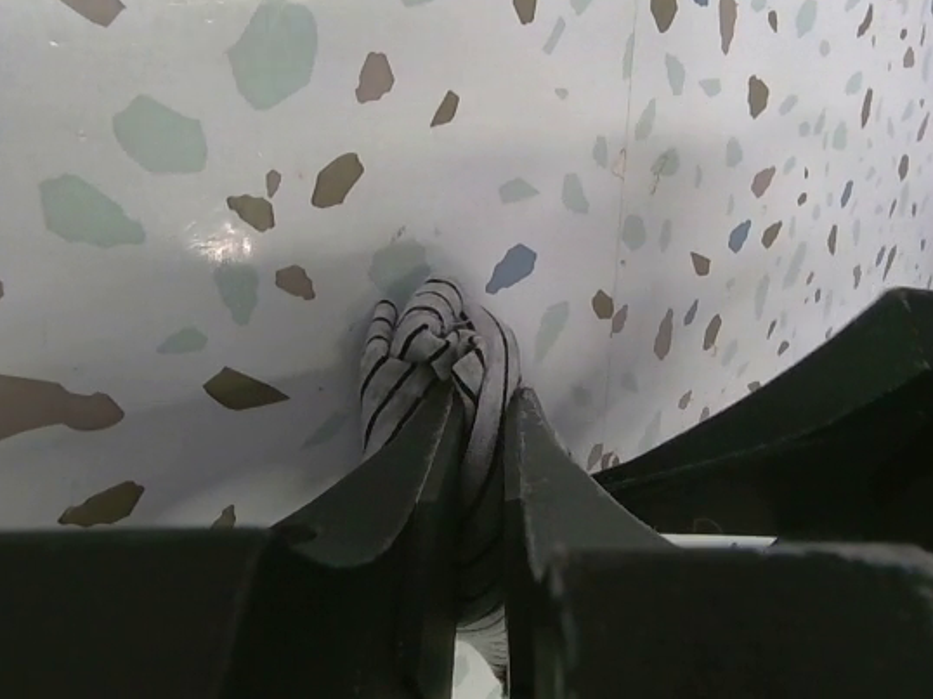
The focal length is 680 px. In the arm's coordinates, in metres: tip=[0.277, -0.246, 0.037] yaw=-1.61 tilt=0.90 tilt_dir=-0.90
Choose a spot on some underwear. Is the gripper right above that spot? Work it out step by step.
Underwear: at (436, 361)
Spot straight below the gripper: (407, 360)
Offset right in the image ~ -0.010 m, after correcting for the viewing angle (in raw pixels, the point is right of the landing spot)
Offset up in the image ~ 0.011 m
Image right, in the arm's axes = (cos(yaw), sin(yaw)) = (cos(-1.61), sin(-1.61)) = (-0.039, -0.999)
Image up, in the arm's axes = (-sin(yaw), cos(yaw)) = (0.999, -0.039)
Move = offset right * image right + offset up * image up = -0.010 * (-0.039, -0.999) + 0.011 * (0.999, -0.039) = (0.011, 0.010) m
New position = tip + move = (0.277, -0.246) + (0.011, 0.010) = (0.288, -0.236) m
Distance to move = sqrt(0.011**2 + 0.010**2) = 0.015 m
Lined up (within 0.02 m)? 0.015 < 0.02, so yes
